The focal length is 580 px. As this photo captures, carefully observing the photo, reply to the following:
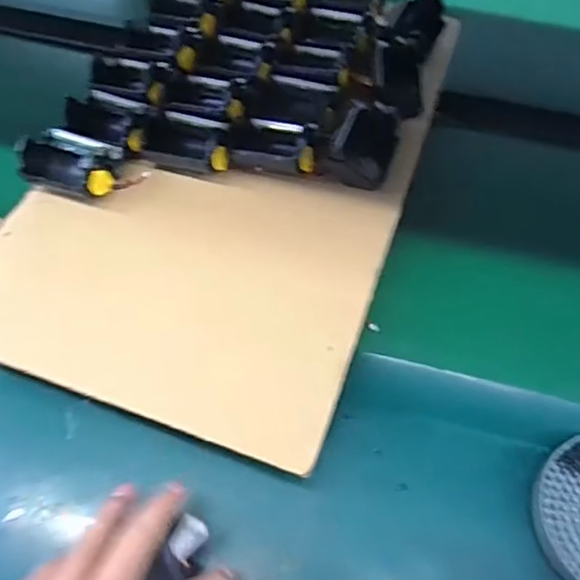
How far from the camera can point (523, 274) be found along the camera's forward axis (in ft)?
1.941

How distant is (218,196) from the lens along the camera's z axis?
48.9cm

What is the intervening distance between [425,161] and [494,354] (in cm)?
21.2

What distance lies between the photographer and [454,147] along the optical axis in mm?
609

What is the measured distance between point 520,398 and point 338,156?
9.31 inches

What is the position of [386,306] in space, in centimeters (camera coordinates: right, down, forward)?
(9.7, 1.6, 57.9)

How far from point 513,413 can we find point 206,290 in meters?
0.256

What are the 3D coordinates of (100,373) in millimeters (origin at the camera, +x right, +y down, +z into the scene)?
(-143, 63, 435)

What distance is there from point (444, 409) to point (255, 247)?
0.196m

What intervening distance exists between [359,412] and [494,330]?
21.4 centimetres

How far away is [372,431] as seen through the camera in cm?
43.6

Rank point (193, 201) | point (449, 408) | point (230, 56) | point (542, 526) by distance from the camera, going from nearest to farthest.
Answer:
point (542, 526), point (449, 408), point (193, 201), point (230, 56)

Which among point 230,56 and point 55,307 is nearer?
point 55,307

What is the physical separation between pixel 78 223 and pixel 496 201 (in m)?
0.415

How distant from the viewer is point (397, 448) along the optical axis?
0.434 meters

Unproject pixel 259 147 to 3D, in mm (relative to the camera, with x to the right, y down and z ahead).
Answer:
(-26, -122, 495)

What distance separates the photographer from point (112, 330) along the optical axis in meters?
0.448

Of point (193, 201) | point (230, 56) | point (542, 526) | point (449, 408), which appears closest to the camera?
point (542, 526)

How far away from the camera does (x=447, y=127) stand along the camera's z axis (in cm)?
63.1

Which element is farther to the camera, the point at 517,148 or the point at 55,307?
the point at 517,148

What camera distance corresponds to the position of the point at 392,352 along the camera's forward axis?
0.561 metres

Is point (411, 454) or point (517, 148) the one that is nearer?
point (411, 454)

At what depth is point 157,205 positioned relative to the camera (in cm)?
48.7
